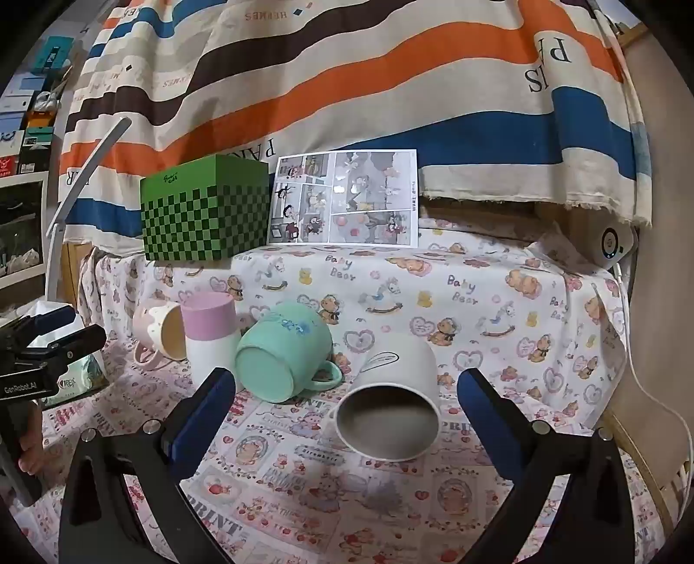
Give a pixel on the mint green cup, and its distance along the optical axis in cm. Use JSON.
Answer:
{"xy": [282, 351], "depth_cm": 24.1}

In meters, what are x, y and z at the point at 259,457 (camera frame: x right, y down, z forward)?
(-0.076, 0.143, 0.190)

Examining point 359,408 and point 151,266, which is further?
point 151,266

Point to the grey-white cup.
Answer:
(395,399)

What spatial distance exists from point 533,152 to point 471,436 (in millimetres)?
317

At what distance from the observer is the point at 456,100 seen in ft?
0.815

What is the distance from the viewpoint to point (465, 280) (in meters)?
0.256

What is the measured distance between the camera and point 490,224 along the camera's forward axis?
0.348 meters

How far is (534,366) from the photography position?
260 mm

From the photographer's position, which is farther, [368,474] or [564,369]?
[564,369]

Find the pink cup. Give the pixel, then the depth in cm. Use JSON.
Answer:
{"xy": [161, 332], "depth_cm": 29.1}

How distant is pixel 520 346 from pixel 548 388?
0.254 ft

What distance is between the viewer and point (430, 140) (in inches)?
12.73

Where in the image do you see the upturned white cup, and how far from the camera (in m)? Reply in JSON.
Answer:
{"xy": [211, 334], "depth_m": 0.252}

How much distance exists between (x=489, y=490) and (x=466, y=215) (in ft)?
1.142

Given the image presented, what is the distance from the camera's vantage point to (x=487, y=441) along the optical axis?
7.2cm

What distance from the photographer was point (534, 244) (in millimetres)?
301

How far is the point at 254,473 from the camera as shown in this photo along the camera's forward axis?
0.172m

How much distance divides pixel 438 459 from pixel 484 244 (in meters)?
0.285

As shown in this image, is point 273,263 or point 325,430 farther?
point 273,263

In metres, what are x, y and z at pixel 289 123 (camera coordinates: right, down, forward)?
(-0.100, -0.289, 0.383)
